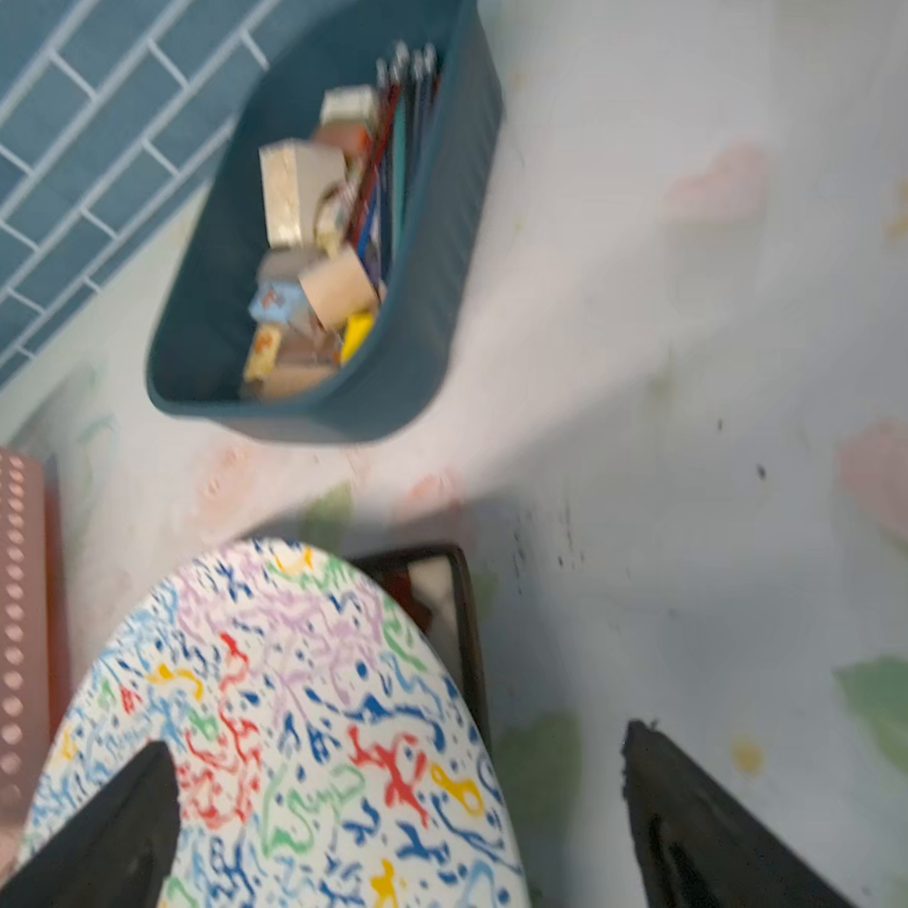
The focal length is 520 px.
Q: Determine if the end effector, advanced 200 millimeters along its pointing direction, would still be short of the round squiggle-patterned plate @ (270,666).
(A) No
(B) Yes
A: (A) No
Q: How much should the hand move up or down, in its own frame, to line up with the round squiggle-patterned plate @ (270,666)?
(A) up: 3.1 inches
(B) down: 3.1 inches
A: (B) down: 3.1 inches
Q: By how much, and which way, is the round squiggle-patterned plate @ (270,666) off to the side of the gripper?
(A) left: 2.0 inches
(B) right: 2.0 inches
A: (A) left: 2.0 inches
